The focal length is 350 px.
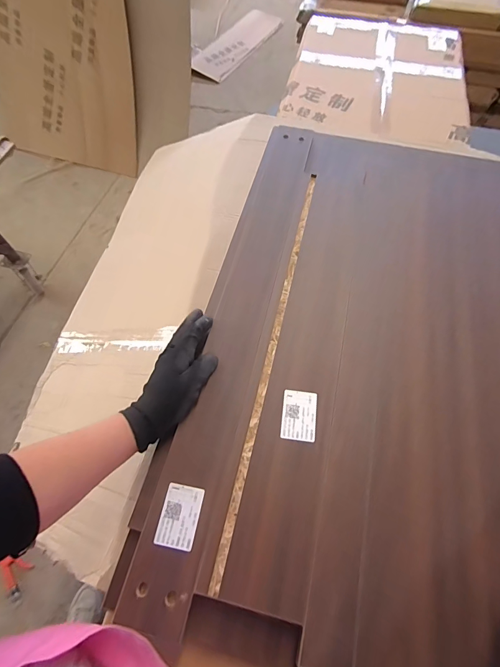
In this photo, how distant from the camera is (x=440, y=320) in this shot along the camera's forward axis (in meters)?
0.491

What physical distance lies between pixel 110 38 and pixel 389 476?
2.215 meters

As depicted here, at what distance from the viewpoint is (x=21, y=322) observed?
153.9cm

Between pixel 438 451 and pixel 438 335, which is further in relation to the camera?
pixel 438 335

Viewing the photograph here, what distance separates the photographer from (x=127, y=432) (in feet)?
1.240

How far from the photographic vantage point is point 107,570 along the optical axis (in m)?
0.401

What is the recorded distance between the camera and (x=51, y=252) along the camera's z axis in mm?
1759

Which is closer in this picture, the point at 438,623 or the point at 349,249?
the point at 438,623

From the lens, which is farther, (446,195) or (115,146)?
(115,146)

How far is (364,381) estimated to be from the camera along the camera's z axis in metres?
0.444

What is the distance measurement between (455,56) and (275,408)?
105.2 cm

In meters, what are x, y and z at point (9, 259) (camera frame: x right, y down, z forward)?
(-1.000, -0.306, 1.483)

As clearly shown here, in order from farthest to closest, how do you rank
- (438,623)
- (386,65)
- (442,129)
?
(386,65) → (442,129) → (438,623)

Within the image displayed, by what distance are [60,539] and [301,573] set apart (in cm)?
32.2

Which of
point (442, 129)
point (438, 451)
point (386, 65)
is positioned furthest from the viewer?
point (386, 65)

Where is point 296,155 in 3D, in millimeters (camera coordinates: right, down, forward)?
(86, -324, 649)

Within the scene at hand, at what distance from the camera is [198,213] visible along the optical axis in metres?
0.723

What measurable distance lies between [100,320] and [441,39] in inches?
44.71

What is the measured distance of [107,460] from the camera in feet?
1.189

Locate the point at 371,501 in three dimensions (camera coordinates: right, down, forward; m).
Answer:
(0.133, 0.184, 0.385)

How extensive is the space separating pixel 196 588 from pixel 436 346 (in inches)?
15.81

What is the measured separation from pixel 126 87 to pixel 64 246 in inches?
34.29

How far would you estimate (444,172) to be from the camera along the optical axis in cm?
63.5
